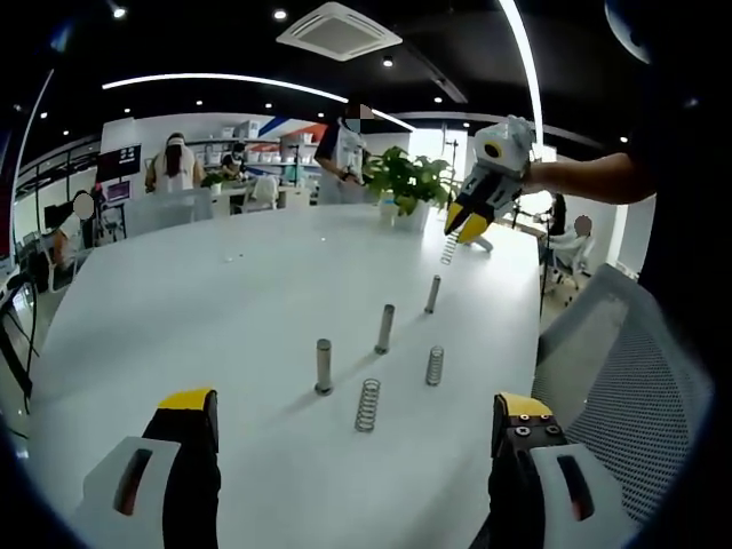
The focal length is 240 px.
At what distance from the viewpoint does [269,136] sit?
162.33 inches

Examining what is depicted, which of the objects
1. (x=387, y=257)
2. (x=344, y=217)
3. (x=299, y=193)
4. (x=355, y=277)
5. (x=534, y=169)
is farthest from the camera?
(x=299, y=193)

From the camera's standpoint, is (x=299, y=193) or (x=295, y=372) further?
(x=299, y=193)

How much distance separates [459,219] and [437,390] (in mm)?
218

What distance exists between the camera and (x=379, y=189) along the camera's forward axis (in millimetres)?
909

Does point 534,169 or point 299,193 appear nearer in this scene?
point 534,169

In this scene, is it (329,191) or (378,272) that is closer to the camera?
(378,272)

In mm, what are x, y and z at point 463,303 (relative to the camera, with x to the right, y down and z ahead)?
(177, 35, 397)

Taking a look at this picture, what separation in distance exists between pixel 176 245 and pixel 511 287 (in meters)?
0.914

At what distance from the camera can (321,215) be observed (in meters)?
1.065

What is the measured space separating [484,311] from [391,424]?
279mm

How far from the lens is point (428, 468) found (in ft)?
0.460

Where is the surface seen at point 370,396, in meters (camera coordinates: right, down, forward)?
(0.007, 0.103, 0.204)

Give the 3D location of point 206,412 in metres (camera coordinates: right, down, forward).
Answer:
(-0.062, 0.051, 0.071)

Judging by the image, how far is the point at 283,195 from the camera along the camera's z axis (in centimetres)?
284.6

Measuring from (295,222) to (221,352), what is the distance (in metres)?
0.739

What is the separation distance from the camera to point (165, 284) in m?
0.350

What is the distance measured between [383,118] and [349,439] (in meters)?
6.439

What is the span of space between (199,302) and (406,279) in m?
0.374

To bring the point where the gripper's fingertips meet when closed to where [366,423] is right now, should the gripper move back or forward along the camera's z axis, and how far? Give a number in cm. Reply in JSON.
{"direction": "forward", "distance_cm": 6.2}

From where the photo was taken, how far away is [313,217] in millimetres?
1003

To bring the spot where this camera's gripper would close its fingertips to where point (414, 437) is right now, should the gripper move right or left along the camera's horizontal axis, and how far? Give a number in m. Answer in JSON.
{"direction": "right", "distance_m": 0.039}

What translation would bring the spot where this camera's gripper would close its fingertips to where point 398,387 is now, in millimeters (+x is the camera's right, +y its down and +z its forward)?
(32, 43, 105)

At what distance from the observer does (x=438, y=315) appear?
1.167ft

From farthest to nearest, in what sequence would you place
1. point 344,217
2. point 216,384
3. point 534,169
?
point 344,217 → point 534,169 → point 216,384

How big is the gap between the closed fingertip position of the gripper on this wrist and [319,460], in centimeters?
8.5

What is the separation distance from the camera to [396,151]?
0.866 m
